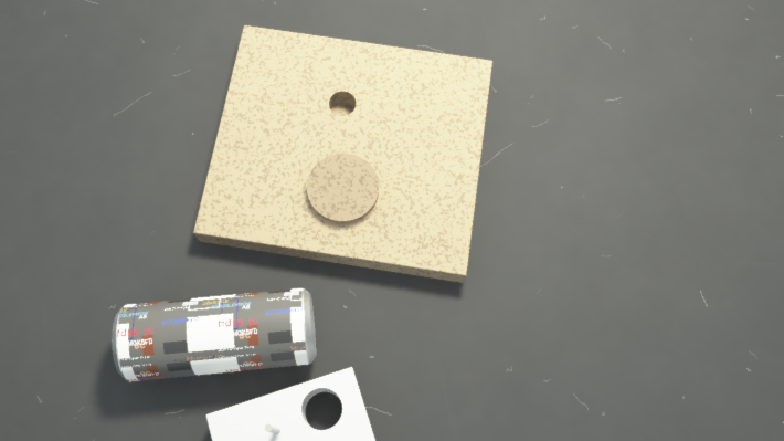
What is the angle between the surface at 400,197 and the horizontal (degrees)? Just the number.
0

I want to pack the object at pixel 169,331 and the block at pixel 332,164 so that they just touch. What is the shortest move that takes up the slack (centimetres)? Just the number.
2.9

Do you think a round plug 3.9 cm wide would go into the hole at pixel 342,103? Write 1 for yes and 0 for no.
0

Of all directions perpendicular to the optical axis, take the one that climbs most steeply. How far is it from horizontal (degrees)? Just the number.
18

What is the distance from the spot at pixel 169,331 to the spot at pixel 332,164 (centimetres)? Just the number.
16.9

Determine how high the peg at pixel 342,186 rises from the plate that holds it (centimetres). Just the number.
0.8

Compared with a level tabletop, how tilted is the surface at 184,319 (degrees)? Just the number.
17

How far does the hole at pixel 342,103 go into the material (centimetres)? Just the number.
2.0

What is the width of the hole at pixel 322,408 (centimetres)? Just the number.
2.8

